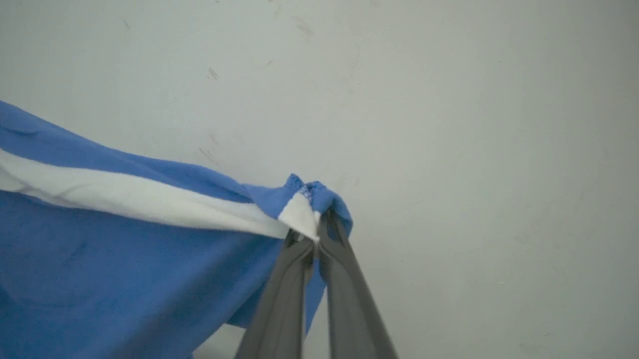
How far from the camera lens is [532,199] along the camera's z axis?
22.0 centimetres

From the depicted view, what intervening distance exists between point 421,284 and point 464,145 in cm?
16.1

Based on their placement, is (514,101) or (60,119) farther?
(60,119)

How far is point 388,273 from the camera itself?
0.283 metres

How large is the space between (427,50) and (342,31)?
7.7cm

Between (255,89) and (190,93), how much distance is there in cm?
8.1

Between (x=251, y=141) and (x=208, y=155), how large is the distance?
0.201ft

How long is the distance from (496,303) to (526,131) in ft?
0.608

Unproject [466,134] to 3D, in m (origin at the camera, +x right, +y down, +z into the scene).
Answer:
(0.134, -0.039, 0.218)

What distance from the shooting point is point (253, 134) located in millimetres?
272

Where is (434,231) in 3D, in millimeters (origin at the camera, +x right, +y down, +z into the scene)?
(122, 55, 252)

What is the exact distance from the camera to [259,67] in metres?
0.251

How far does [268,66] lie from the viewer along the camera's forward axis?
0.248m

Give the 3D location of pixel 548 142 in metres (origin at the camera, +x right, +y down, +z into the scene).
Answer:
(0.218, -0.033, 0.222)

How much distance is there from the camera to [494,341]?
0.908ft

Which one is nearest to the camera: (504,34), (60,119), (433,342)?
(504,34)

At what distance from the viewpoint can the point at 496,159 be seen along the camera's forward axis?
21.7 cm

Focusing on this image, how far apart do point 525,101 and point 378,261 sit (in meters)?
0.208

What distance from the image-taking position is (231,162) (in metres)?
0.291

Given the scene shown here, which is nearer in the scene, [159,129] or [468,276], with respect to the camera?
[468,276]

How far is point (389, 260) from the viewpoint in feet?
0.908

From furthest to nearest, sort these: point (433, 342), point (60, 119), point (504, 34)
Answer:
point (60, 119) > point (433, 342) > point (504, 34)

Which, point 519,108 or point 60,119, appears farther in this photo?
point 60,119
